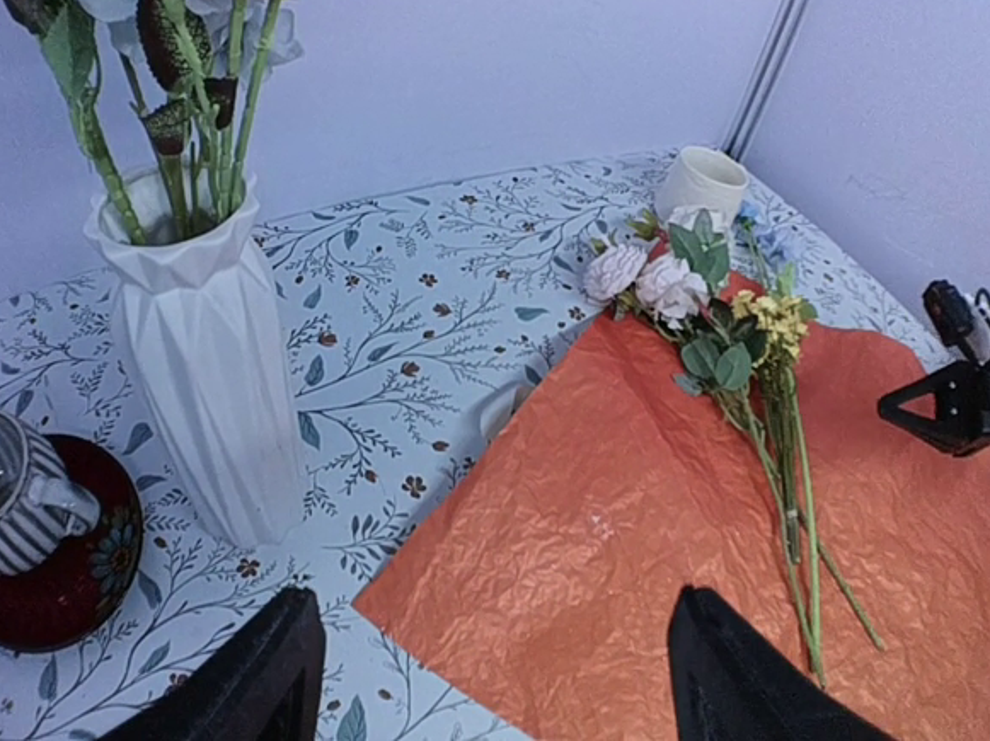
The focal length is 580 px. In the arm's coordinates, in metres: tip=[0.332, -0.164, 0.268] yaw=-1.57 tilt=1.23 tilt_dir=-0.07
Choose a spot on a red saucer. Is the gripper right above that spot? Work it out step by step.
Red saucer: at (43, 608)
Going straight down, the gripper lands at: (409, 729)
Gap right in the picture ≈ -0.238 m
Gap up in the picture ≈ 0.026 m
Picture right, in the arm's axes = (cos(yaw), sin(yaw)) = (cos(-1.57), sin(-1.57)) = (0.001, -1.000)
Picture up, in the arm's axes = (-sin(yaw), cos(yaw)) = (1.000, 0.001)
Move = gap right · picture right + gap up · picture up = -0.238 · (0.001, -1.000) + 0.026 · (1.000, 0.001) = (0.026, 0.238) m
Target = tip + move = (0.332, -0.164) + (0.026, 0.238) = (0.358, 0.074) m
Length of the move = √(0.026² + 0.238²) = 0.239 m
Lined up (within 0.02 m)? 0.239 ≥ 0.02, so no
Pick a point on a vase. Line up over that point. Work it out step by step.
Vase: at (198, 333)
Going straight down, the gripper lands at: (409, 729)
Gap right in the picture ≈ -0.103 m
Gap up in the picture ≈ 0.111 m
Picture right, in the arm's axes = (cos(yaw), sin(yaw)) = (cos(-1.57), sin(-1.57)) = (0.001, -1.000)
Picture up, in the arm's axes = (-sin(yaw), cos(yaw)) = (1.000, 0.001)
Move = gap right · picture right + gap up · picture up = -0.103 · (0.001, -1.000) + 0.111 · (1.000, 0.001) = (0.111, 0.103) m
Target = tip + move = (0.332, -0.164) + (0.111, 0.103) = (0.443, -0.061) m
Length of the move = √(0.111² + 0.103²) = 0.151 m
Lined up before moving (within 0.02 m)? 0.151 ≥ 0.02, so no
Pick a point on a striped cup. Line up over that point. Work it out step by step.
Striped cup: at (16, 498)
Going straight down, the gripper lands at: (409, 729)
Gap right in the picture ≈ -0.237 m
Gap up in the picture ≈ 0.070 m
Picture right, in the arm's axes = (cos(yaw), sin(yaw)) = (cos(-1.57), sin(-1.57)) = (0.001, -1.000)
Picture up, in the arm's axes = (-sin(yaw), cos(yaw)) = (1.000, 0.001)
Move = gap right · picture right + gap up · picture up = -0.237 · (0.001, -1.000) + 0.070 · (1.000, 0.001) = (0.070, 0.237) m
Target = tip + move = (0.332, -0.164) + (0.070, 0.237) = (0.402, 0.073) m
Length of the move = √(0.070² + 0.237²) = 0.247 m
Lined up before moving (within 0.02 m)? 0.247 ≥ 0.02, so no
